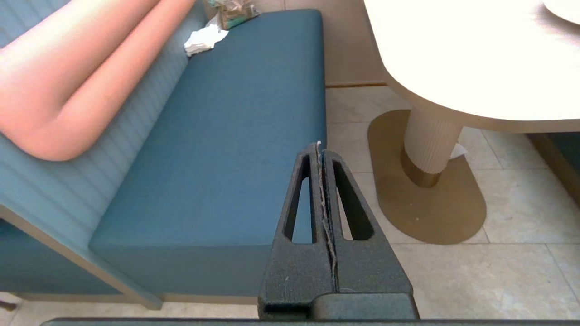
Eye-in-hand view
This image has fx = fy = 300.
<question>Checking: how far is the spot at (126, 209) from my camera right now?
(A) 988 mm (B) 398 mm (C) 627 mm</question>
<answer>C</answer>
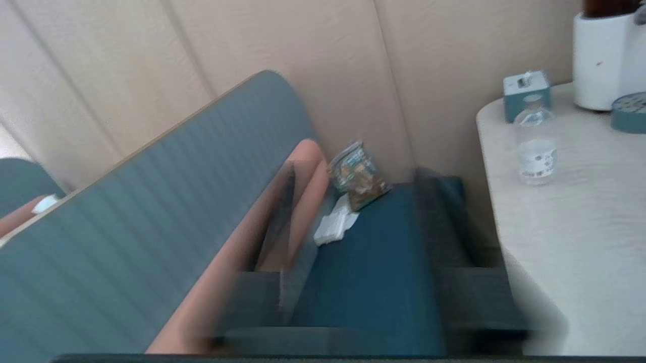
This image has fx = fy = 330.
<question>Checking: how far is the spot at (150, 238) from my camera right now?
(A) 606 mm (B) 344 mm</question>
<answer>A</answer>
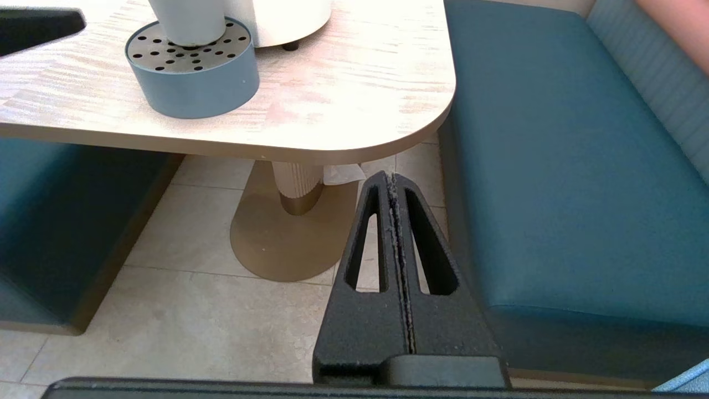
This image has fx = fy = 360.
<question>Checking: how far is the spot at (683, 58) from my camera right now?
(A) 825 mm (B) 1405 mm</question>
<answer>A</answer>
